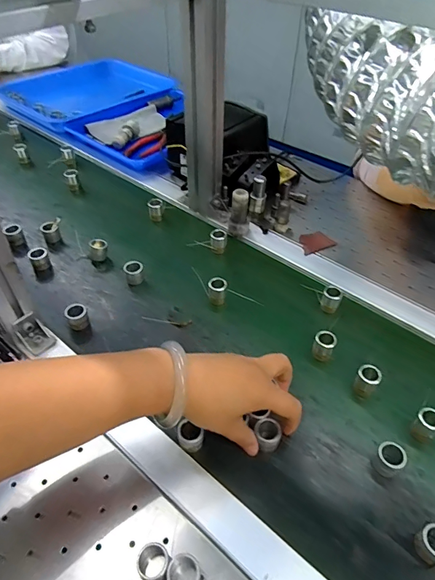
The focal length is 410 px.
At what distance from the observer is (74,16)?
1.184 feet

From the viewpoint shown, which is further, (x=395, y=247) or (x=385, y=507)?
(x=395, y=247)

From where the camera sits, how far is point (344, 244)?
0.63 metres

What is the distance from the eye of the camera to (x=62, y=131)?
85.3 centimetres

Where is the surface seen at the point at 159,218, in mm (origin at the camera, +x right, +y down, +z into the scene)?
(-95, -117, 666)

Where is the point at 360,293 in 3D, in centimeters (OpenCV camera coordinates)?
(19.7, 0.5, 55.9)

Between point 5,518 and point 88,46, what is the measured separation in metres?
1.60

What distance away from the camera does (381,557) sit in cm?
33.9

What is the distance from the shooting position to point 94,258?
0.59 m

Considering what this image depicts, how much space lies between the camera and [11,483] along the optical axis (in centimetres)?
37.3

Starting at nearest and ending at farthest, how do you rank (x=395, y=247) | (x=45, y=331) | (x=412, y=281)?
1. (x=45, y=331)
2. (x=412, y=281)
3. (x=395, y=247)

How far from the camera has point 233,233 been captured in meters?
0.63

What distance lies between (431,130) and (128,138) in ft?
2.34

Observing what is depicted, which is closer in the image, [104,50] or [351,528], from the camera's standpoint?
[351,528]

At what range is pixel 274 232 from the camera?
0.64 meters

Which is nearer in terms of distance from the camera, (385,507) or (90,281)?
(385,507)

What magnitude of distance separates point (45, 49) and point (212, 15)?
83.7 cm

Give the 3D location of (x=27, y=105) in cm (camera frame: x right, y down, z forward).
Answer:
(-42.7, -41.5, 91.5)

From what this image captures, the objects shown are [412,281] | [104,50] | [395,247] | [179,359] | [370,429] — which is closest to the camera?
[179,359]

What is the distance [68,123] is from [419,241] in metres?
0.72

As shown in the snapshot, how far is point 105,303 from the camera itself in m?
0.55

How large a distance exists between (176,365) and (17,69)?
1115 millimetres

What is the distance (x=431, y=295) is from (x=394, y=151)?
1.274ft
